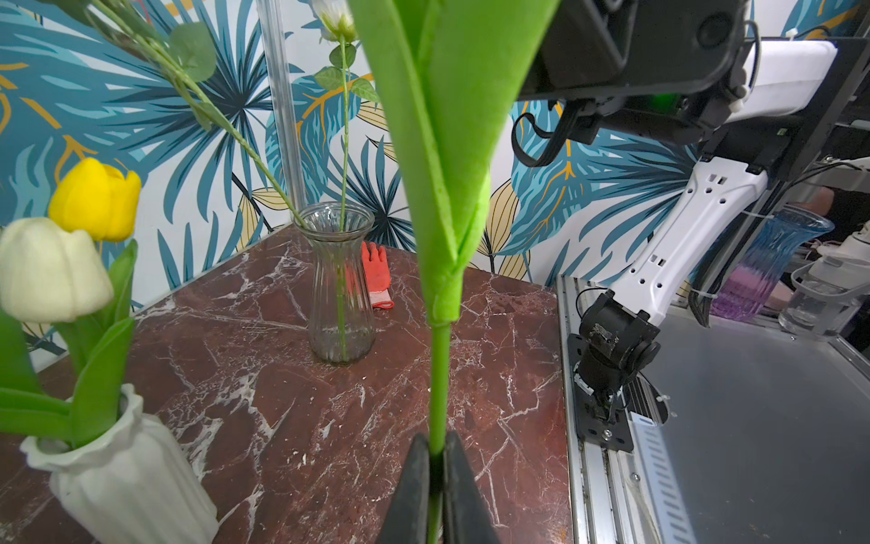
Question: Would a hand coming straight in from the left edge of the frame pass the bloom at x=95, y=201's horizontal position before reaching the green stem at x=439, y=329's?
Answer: yes

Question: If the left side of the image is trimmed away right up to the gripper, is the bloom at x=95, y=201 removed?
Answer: yes

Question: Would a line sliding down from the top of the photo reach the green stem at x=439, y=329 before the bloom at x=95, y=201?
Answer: no

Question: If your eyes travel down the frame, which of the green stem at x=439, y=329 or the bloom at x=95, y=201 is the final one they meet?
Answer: the green stem

